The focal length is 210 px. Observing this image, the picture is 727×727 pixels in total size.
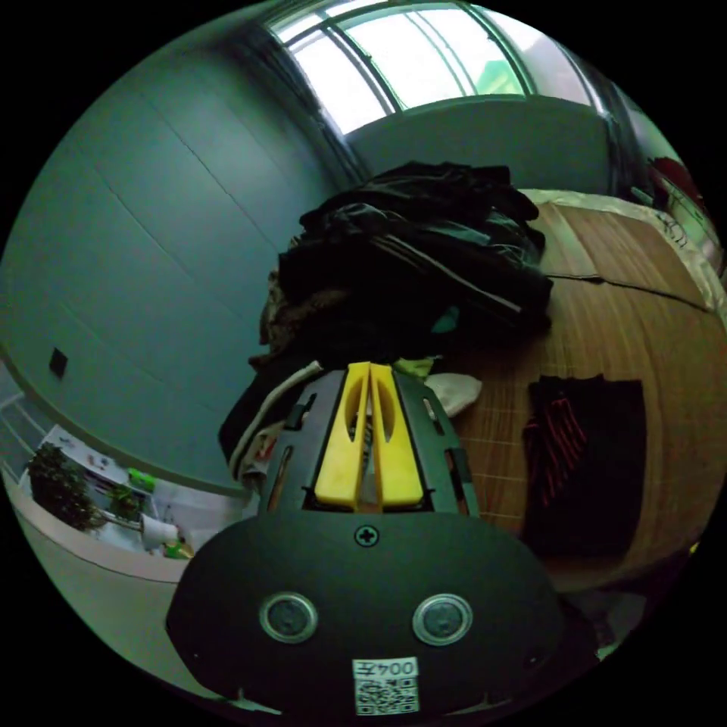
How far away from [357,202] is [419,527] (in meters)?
0.625

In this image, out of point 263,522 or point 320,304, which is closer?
point 263,522

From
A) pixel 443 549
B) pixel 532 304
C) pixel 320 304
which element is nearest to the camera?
pixel 443 549

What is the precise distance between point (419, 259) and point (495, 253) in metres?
0.160

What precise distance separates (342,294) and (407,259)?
0.169m

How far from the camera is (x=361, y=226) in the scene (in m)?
0.405

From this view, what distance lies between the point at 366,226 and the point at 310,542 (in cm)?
50.7

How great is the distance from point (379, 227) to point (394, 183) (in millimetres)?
181

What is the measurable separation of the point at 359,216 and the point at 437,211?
17.8cm

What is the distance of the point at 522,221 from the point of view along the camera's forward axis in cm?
36.9

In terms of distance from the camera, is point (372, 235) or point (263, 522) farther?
point (372, 235)

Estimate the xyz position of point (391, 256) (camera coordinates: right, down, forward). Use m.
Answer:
(0.052, -0.238, 0.408)

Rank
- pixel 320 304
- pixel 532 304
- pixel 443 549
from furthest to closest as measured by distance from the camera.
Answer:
pixel 320 304, pixel 532 304, pixel 443 549

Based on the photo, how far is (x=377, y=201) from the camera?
0.430 metres

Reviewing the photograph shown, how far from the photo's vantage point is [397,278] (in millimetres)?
428

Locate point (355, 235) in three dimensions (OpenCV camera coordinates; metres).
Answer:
(-0.023, -0.289, 0.407)

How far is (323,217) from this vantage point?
488 millimetres

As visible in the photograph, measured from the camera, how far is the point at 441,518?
49mm

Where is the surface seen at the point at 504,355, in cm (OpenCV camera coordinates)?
(30.0, -3.2, 40.5)

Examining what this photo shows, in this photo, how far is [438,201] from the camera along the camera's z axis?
1.257ft

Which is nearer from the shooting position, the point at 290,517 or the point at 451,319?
the point at 290,517

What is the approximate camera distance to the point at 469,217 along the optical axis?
376 mm

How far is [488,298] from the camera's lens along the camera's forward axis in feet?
1.209
